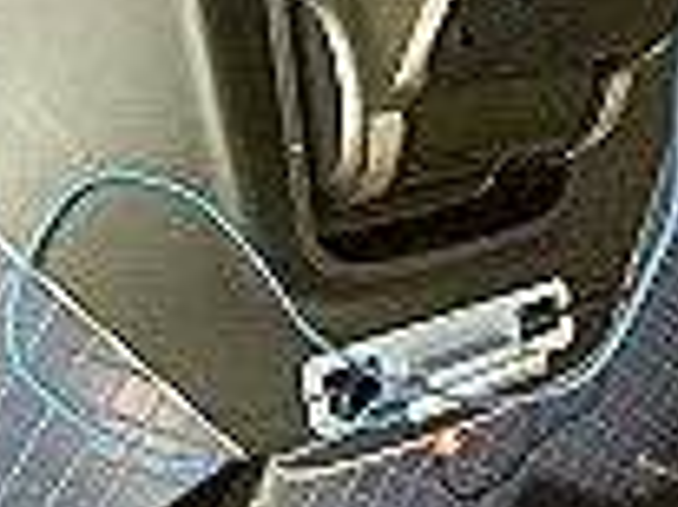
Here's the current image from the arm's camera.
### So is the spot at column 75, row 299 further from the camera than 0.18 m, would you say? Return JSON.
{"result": true}

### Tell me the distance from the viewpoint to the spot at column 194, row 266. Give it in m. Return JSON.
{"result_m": 0.333}

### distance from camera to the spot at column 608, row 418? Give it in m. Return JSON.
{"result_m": 1.050}

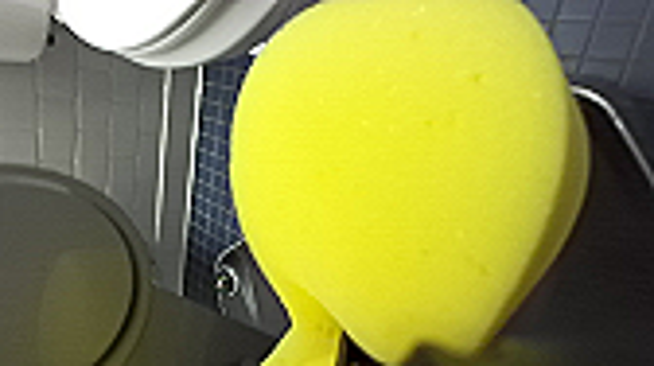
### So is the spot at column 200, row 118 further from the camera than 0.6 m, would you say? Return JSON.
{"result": true}

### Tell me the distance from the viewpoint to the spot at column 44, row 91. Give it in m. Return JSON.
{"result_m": 0.800}

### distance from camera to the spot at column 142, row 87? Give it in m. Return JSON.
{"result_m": 0.954}

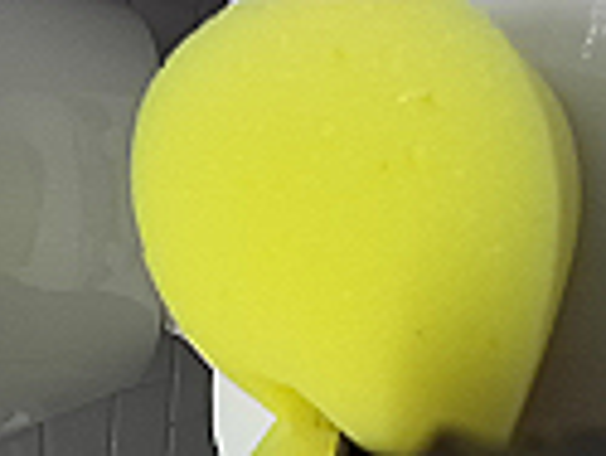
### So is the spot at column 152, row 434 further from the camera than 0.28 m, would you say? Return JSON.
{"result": true}

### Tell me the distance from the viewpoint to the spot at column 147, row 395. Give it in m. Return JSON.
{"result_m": 0.614}

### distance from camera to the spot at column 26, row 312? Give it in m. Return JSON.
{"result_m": 0.302}

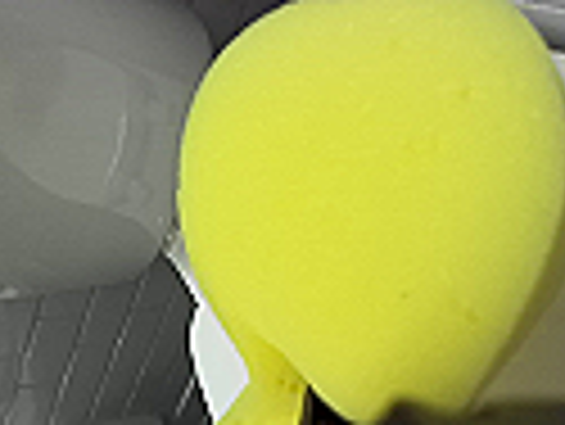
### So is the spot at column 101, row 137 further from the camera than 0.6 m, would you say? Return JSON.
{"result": false}

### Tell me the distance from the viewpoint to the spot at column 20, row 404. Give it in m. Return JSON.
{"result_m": 0.724}

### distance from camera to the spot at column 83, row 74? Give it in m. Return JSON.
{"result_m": 0.354}

